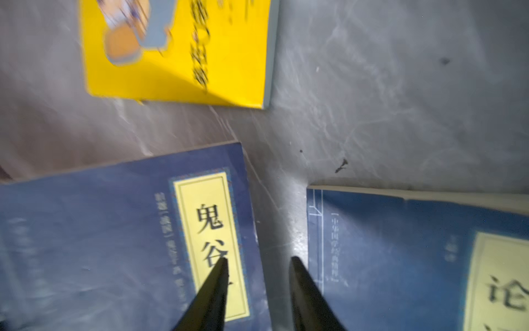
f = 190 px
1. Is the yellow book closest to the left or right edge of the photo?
left
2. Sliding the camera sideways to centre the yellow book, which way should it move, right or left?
left
